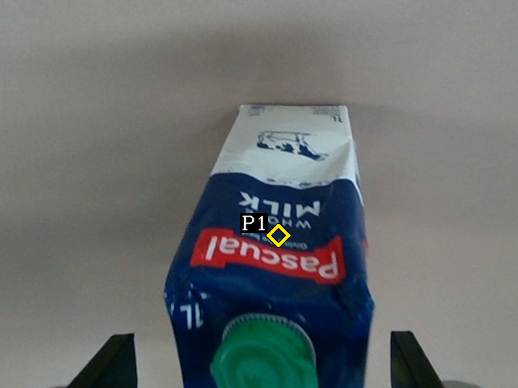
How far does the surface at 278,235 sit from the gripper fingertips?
Roughly 1.6 inches.
